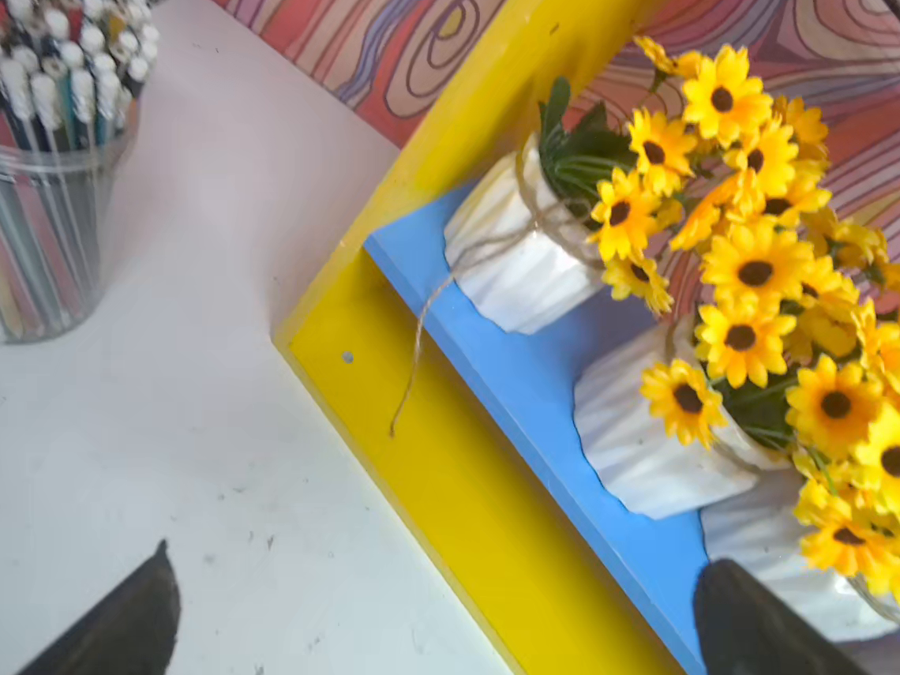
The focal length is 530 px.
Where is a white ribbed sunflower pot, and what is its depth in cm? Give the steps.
Location: (521, 279)
Endpoints: (477, 185), (560, 317)
Size in the image = √((560 − 477)² + (317 − 185)²) = 156 px
Real size ≈ 7.8 cm
Depth = focal length × real size ÷ size in the image = 530 × 7.8 ÷ 156 = 26.5 cm
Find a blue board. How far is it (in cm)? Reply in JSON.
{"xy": [521, 371], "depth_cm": 30.2}
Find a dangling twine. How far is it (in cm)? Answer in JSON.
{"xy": [485, 249], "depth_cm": 27.1}
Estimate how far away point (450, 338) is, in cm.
28.4
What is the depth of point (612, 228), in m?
0.234
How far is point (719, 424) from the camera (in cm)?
23.2
